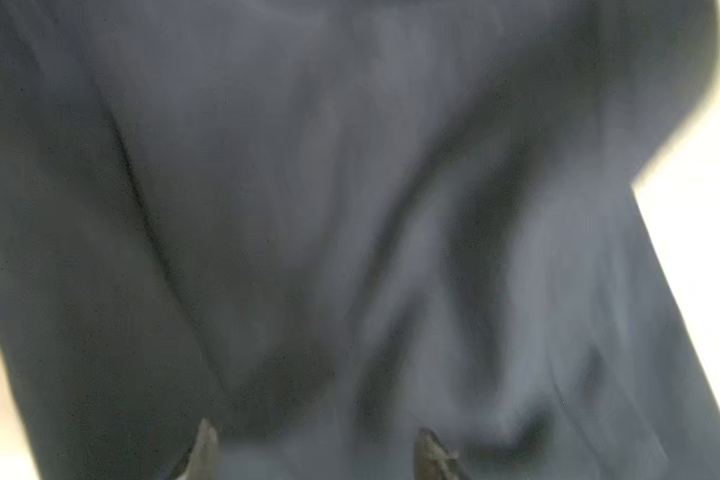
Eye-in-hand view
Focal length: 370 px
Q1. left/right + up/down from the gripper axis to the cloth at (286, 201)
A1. left 0.4 in, up 1.6 in

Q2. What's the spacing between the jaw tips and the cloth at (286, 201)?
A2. 2.8 in

